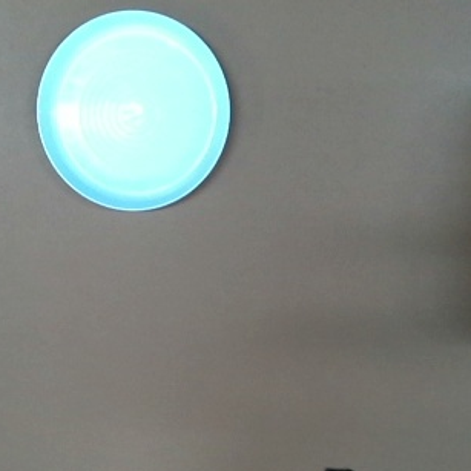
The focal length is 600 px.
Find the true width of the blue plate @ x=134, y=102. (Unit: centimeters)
18.4 cm
